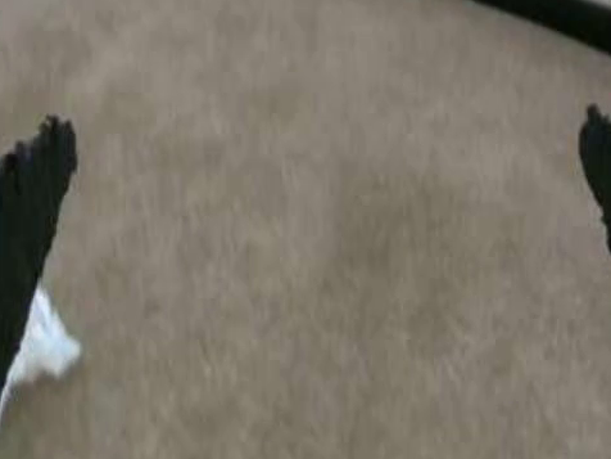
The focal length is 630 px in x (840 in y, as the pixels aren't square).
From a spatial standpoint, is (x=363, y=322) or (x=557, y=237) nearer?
(x=363, y=322)

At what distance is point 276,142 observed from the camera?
0.662m

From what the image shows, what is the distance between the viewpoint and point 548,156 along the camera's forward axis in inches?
28.64

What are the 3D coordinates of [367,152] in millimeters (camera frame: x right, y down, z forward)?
(67, -64, 679)

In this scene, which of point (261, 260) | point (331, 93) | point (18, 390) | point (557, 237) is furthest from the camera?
point (331, 93)

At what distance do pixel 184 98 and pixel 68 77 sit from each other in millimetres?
129

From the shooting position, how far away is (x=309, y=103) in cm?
71.6

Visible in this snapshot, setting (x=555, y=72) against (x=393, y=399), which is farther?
(x=555, y=72)

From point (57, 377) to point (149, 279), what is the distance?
0.098m

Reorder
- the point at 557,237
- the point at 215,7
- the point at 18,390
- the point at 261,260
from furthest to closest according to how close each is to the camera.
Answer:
1. the point at 215,7
2. the point at 557,237
3. the point at 261,260
4. the point at 18,390

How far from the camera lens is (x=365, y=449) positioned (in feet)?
1.514

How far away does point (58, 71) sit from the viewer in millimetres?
676

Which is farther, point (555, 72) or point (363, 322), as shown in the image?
point (555, 72)

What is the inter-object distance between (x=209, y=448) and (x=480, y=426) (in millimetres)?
203

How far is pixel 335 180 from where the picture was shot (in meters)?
0.639

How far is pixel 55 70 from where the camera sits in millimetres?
679

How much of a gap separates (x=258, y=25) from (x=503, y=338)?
44.2cm

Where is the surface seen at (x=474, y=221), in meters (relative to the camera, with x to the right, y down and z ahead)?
(0.168, -0.008, 0.635)

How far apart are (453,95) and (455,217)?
18.7 centimetres

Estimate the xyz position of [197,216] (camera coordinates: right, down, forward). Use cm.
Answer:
(-10.0, -1.0, 57.5)

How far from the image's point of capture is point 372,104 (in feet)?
2.418

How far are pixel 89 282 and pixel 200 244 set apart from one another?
98 mm

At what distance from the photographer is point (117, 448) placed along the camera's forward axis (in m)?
0.429
